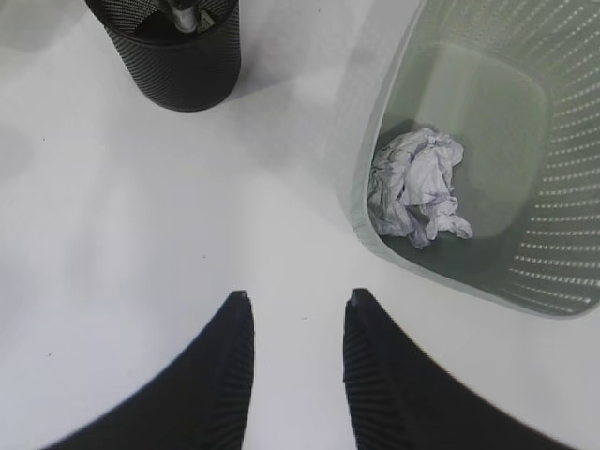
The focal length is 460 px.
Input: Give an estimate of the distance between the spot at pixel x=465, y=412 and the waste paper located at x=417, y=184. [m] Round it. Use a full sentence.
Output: The waste paper located at x=417, y=184 lies at a distance from the spot at pixel x=465, y=412 of about 0.23 metres.
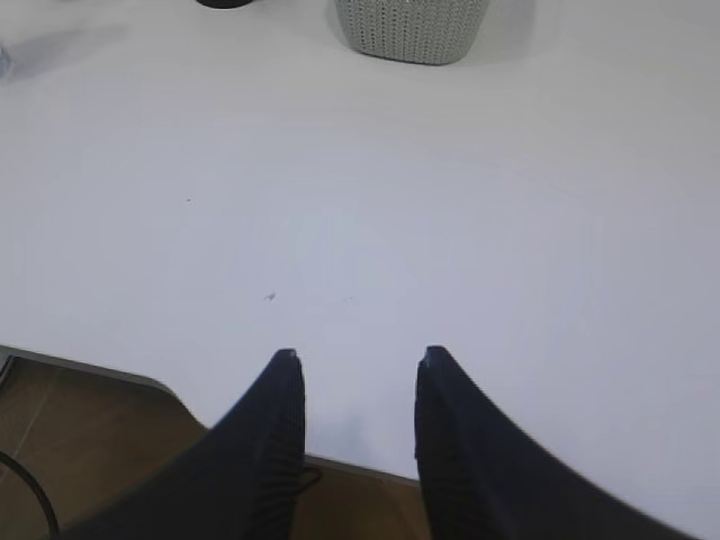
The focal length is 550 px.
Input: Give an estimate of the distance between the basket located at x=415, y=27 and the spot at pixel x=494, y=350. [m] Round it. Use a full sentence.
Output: The spot at pixel x=494, y=350 lies at a distance from the basket located at x=415, y=27 of about 0.30 metres.
